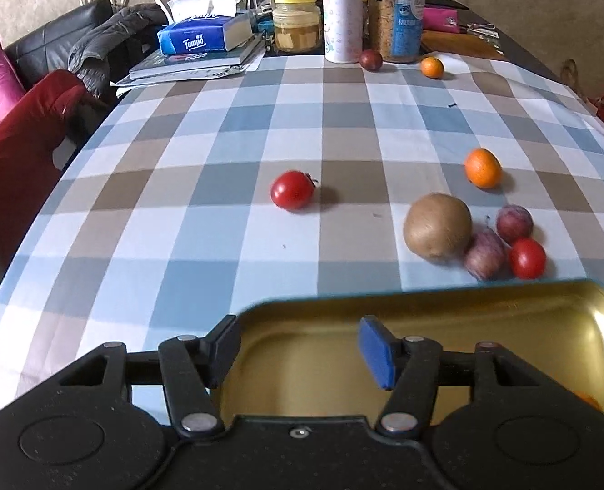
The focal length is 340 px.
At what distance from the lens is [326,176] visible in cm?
33.3

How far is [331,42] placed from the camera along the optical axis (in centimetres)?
49.2

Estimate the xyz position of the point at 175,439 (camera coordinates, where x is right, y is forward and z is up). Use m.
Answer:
(-0.025, 0.054, -0.038)

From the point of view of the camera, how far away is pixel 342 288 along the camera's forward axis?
253mm

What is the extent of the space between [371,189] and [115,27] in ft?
2.855

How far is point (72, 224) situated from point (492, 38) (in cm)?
96.7

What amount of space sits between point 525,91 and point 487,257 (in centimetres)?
42.2

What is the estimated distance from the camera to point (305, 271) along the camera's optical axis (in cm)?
26.5

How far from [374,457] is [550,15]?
6.946 feet

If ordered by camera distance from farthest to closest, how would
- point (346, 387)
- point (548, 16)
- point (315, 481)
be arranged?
point (548, 16) → point (346, 387) → point (315, 481)

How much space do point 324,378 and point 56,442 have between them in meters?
0.183

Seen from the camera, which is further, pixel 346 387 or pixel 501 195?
pixel 501 195

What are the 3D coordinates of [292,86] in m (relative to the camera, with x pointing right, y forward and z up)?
(-0.013, 0.464, 0.234)

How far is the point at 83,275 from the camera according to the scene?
27.5 cm

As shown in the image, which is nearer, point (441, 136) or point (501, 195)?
point (501, 195)

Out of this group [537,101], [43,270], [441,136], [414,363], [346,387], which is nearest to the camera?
[414,363]

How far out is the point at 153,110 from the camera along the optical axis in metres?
0.463

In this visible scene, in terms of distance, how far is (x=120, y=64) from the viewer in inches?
27.00

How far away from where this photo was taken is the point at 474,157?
296 mm

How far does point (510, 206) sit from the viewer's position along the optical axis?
0.255 meters

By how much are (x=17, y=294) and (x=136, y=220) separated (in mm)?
165

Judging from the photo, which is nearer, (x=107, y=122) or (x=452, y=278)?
(x=452, y=278)

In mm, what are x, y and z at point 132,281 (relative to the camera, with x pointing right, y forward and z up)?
(-148, 268, -32)
